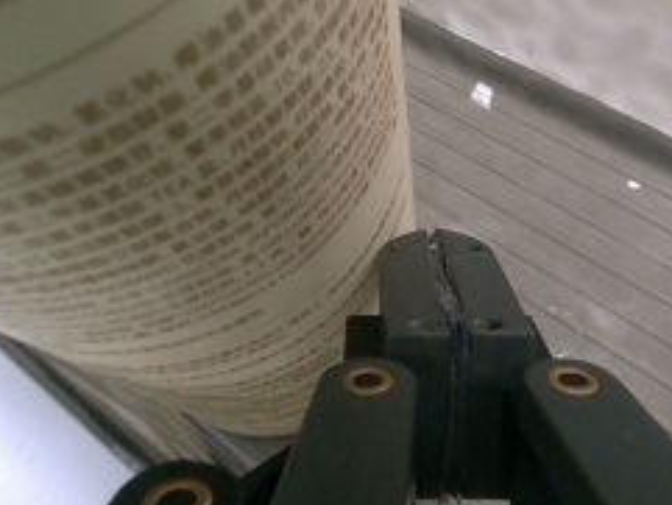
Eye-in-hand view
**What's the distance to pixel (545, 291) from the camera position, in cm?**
I'd say 16.5 centimetres.

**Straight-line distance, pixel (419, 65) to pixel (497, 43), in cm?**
It comes to 2.7 centimetres.

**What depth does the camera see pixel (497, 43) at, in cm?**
Its depth is about 19.5 centimetres.

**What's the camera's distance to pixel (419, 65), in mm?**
Looks like 202 millimetres.

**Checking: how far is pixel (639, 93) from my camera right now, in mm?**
I'd estimate 173 millimetres.

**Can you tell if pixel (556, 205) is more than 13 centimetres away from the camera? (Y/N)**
Y

